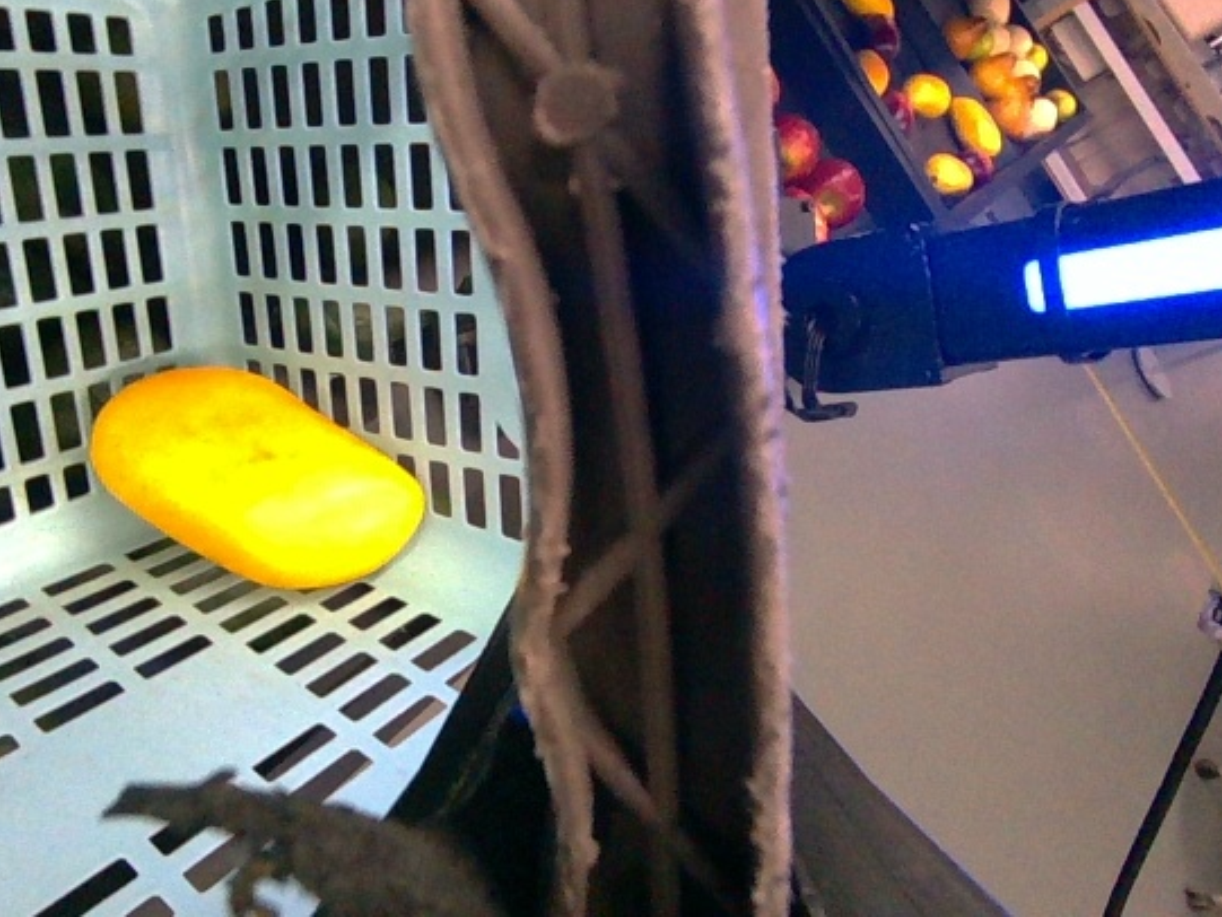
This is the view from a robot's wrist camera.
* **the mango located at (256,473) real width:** 6.2 cm
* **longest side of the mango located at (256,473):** 10.6 cm
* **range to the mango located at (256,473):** 29.5 cm
